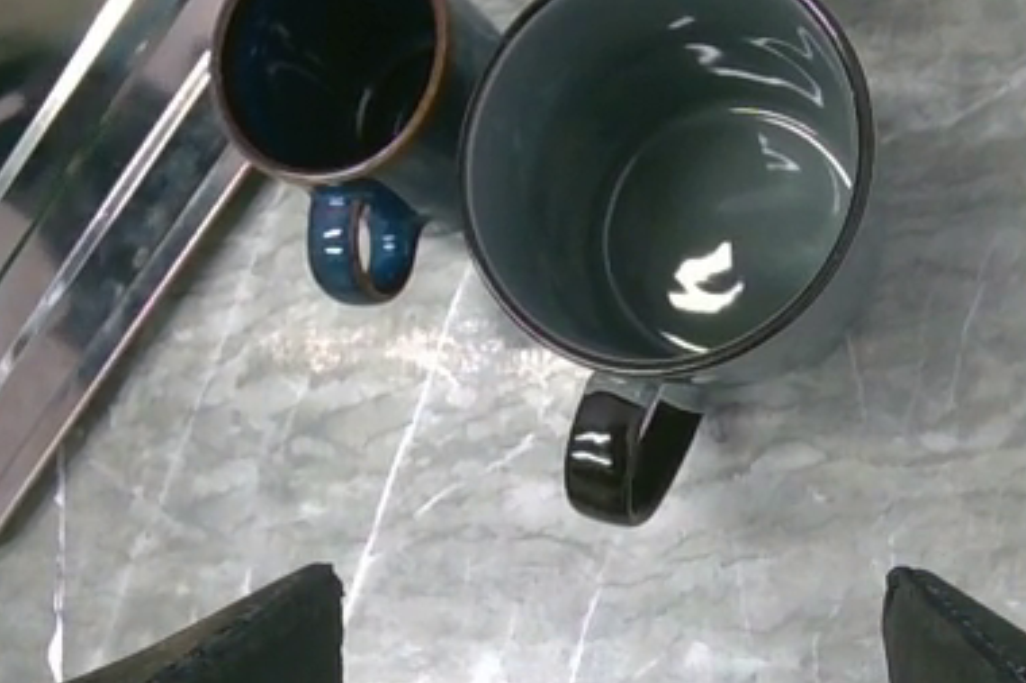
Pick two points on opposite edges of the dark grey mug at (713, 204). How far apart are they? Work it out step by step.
True size ≈ 8.5 cm
Edge pixels: (493, 291), (873, 141)
Size in the image = √((873 - 493)² + (291 - 141)²) = 409 px
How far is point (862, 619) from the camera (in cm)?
29.5
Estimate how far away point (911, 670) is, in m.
0.14
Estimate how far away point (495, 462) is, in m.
0.32
